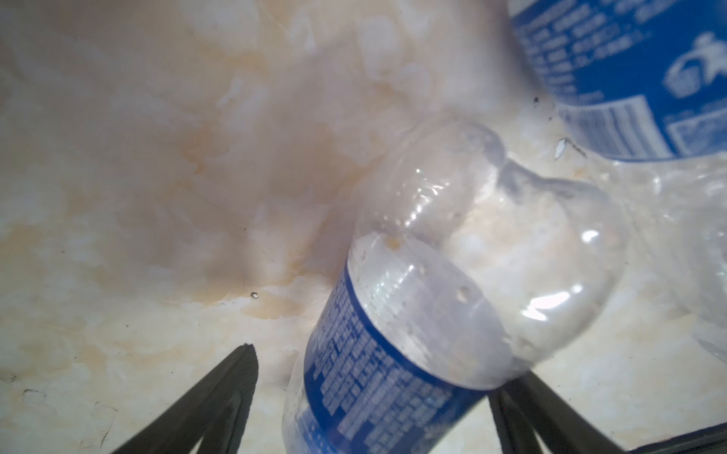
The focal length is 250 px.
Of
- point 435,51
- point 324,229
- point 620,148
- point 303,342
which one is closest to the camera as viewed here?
point 620,148

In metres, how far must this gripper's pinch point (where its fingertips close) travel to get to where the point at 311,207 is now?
0.06

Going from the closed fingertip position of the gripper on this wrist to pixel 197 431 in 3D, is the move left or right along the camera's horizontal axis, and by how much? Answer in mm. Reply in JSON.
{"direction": "left", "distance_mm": 43}

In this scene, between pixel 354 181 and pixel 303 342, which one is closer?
pixel 354 181

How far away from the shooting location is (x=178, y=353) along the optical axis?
5.15 inches

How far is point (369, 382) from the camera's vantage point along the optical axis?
2.64 inches

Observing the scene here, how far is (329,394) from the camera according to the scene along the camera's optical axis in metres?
0.07

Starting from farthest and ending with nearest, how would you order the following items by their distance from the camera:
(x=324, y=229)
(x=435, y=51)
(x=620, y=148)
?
(x=324, y=229) > (x=435, y=51) > (x=620, y=148)

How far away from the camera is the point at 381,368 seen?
66mm

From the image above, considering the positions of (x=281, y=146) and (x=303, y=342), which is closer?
(x=281, y=146)

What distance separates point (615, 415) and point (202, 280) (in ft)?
0.87

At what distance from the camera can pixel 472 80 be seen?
89 millimetres

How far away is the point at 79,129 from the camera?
0.09 m

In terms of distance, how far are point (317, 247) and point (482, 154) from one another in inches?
3.02

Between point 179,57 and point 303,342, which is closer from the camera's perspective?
point 179,57

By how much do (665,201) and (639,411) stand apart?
0.15 meters

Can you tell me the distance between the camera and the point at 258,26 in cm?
8.0

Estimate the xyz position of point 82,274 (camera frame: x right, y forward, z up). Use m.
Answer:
(-0.125, 0.111, -0.024)

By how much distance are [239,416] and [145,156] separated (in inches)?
3.65

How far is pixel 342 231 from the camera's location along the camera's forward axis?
10.9 centimetres

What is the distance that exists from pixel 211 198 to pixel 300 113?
4.8 cm

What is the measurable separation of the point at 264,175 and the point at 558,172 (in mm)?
118

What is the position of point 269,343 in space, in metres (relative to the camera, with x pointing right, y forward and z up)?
(-0.051, 0.131, -0.062)

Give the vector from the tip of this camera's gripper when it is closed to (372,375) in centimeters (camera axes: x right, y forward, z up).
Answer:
(0.2, -2.7, 1.2)

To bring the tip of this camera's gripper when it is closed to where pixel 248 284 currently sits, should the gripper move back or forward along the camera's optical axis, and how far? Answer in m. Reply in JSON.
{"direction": "forward", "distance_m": 0.023}

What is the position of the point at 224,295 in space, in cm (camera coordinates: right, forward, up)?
(-6.7, 11.9, -3.5)

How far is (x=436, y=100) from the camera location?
0.09m
